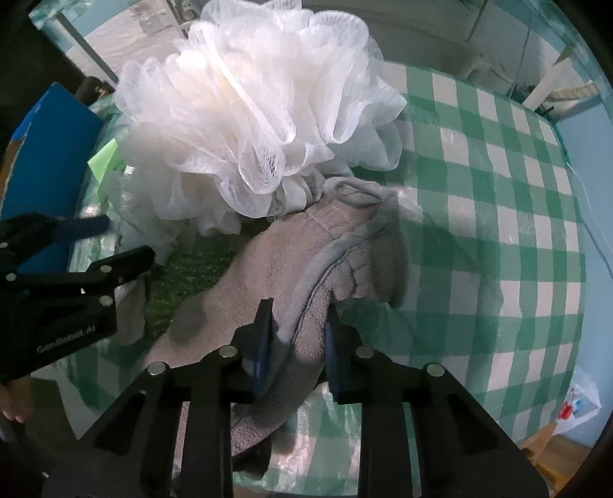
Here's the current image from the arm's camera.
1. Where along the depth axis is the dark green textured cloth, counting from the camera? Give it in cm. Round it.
I'd say 16cm.
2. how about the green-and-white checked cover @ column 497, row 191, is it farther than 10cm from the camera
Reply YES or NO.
YES
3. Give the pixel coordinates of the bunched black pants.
I can't spot any bunched black pants.
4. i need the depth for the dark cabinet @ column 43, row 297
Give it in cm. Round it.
The camera can't see the dark cabinet from here.
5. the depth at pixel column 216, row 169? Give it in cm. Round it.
About 9cm from the camera.
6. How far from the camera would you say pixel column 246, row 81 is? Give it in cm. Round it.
It's roughly 8cm from the lens.
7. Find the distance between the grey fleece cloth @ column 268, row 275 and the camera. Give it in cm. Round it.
Around 13cm.
